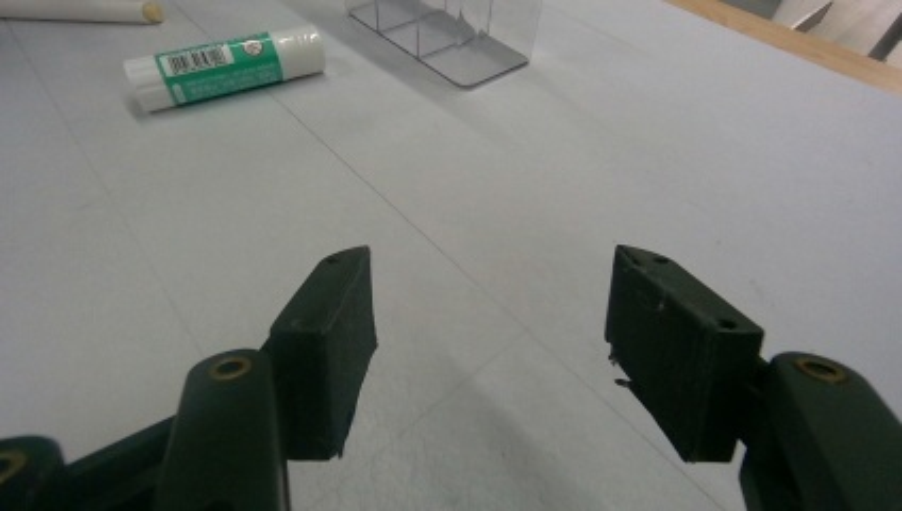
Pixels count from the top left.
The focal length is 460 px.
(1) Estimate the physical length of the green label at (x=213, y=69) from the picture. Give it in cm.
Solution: 5.5 centimetres
